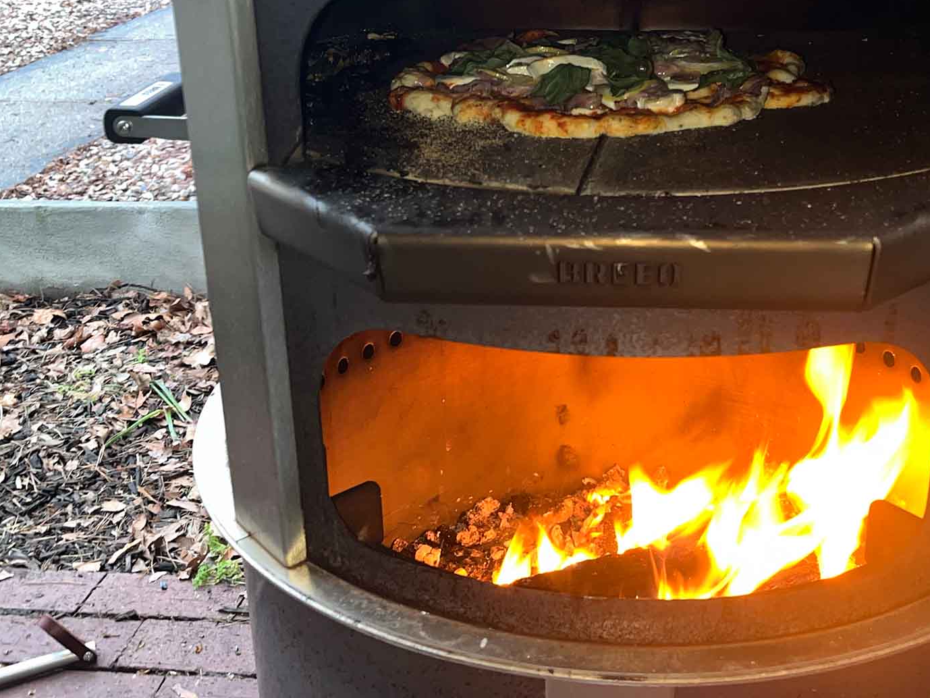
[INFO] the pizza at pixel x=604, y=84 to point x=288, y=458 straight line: 35 cm
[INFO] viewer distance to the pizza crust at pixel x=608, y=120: 126 cm
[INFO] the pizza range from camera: 134 cm
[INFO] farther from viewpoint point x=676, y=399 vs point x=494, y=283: point x=676, y=399
